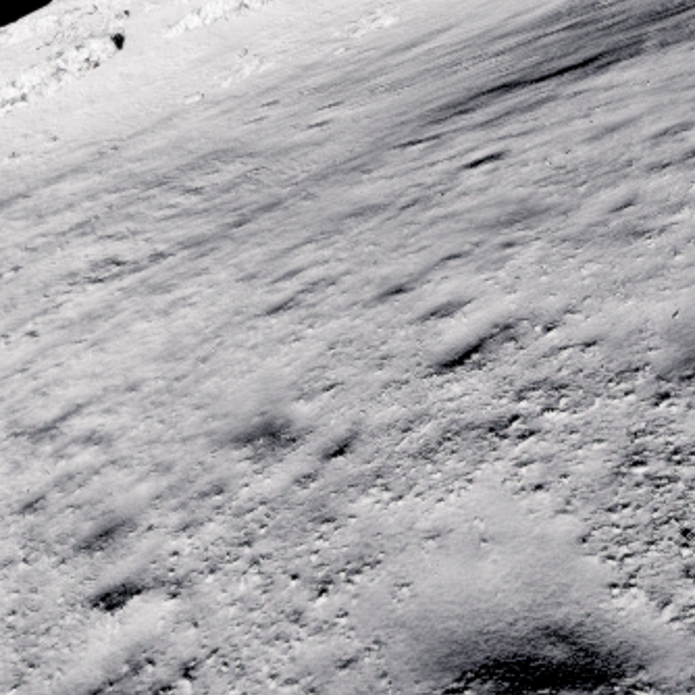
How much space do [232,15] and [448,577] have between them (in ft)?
166

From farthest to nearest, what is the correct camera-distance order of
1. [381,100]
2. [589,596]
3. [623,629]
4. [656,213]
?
[381,100], [656,213], [589,596], [623,629]

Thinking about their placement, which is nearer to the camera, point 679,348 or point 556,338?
point 679,348

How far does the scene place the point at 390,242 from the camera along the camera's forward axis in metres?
9.81

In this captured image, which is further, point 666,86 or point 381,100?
point 381,100

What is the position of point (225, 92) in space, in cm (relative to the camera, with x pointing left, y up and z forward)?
(720, 1510, 3758)

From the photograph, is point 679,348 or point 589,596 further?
point 679,348

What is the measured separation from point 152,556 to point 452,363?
329 centimetres

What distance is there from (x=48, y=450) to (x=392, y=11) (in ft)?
116

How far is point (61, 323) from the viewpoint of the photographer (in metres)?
15.2

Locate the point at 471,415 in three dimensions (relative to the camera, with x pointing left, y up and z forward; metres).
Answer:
(-1.00, -0.52, 5.57)

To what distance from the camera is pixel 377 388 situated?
6655 millimetres

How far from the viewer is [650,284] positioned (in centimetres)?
581

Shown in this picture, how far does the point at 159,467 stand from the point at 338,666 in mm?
4042

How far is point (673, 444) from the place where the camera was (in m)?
4.33

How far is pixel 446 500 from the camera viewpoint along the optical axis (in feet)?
16.2

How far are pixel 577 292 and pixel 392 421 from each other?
6.86 ft

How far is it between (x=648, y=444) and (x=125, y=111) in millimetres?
43927

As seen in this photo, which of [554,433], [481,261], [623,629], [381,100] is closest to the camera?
[623,629]

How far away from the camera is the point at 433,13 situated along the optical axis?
1354 inches

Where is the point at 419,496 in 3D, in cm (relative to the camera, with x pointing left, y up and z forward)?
(-52, -108, 512)

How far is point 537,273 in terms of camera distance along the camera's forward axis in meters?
6.91

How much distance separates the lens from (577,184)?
844cm
